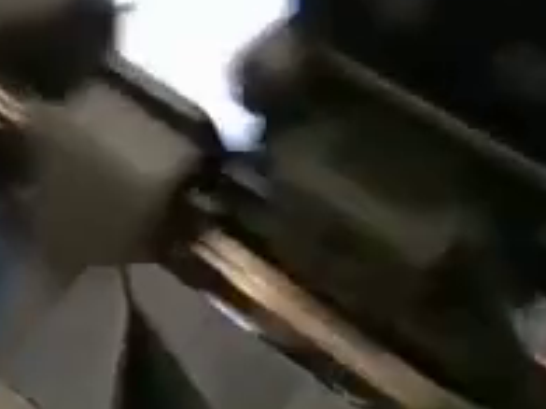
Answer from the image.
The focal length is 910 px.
Tell me the distance between the camera and the surface at (261, 228).
a. 0.143 meters
b. 0.030 meters
c. 0.065 meters
d. 0.014 meters

a

The surface at (284, 172) closer than 0.06 meters to the lens?
a. No
b. Yes

a

I'd like the distance from the camera to the surface at (463, 284).
a. 0.277 meters
b. 0.193 meters
c. 0.094 meters
d. 0.134 meters

d

How far apart are the surface at (261, 228) and the surface at (301, 74) in real space, point to point?
a. 0.067 meters
b. 0.014 meters
c. 0.040 meters
d. 0.024 meters

d

The surface at (390, 337) is how far from the camera?
a. 0.141 meters
b. 0.235 meters

a

